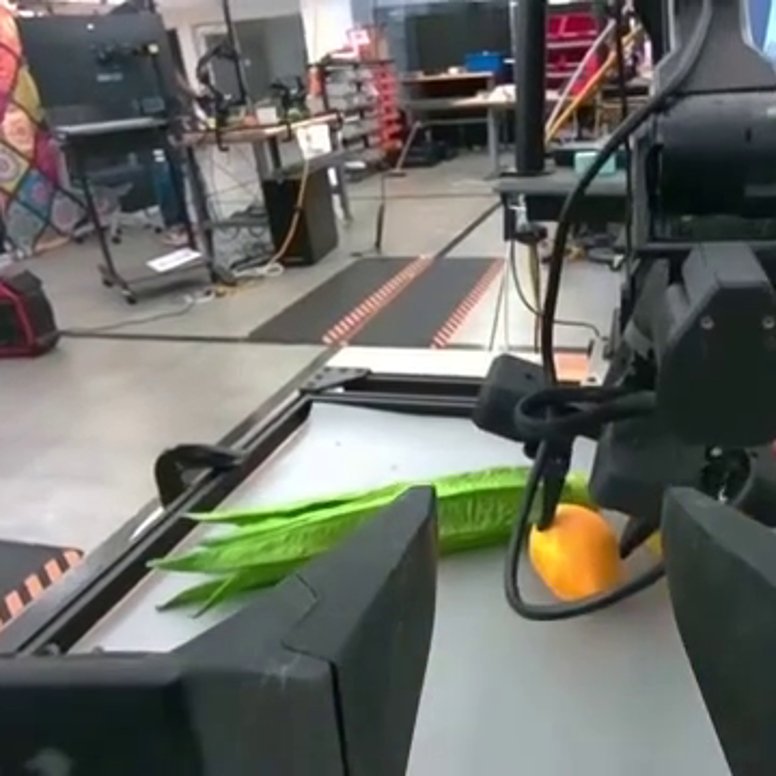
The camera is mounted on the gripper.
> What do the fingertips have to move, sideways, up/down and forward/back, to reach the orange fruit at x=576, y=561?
Right 42 millimeters; down 187 millimeters; forward 271 millimeters.
